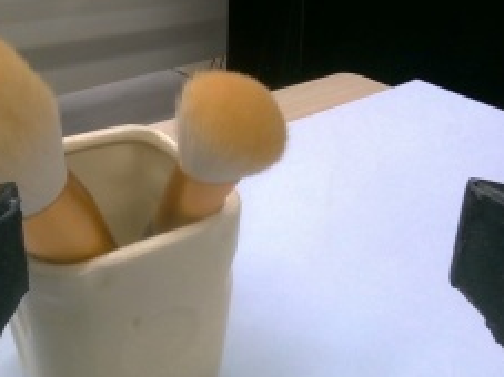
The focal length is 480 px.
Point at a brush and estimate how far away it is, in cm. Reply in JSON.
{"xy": [232, 120], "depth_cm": 12.5}
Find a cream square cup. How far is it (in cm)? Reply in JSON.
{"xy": [121, 318], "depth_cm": 16.1}
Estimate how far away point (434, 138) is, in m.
0.468
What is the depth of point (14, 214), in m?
0.087
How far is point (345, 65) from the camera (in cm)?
138.4
